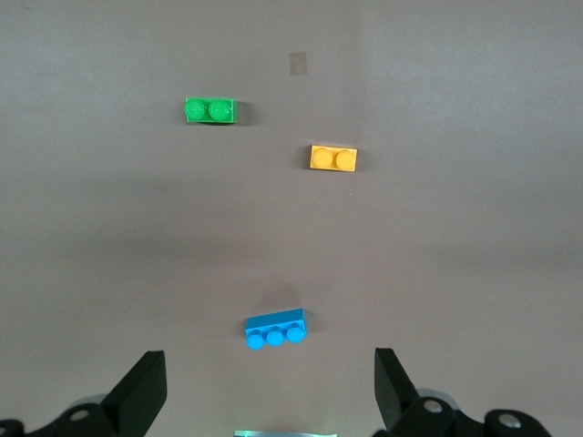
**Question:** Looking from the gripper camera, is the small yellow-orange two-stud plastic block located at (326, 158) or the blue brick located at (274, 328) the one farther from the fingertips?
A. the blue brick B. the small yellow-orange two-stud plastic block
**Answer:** A. the blue brick

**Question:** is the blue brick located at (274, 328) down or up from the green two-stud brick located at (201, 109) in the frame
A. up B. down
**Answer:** B. down

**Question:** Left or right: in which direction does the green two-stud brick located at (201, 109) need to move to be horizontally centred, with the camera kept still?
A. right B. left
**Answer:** A. right

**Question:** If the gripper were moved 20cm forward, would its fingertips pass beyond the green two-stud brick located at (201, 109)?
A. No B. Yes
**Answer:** A. No

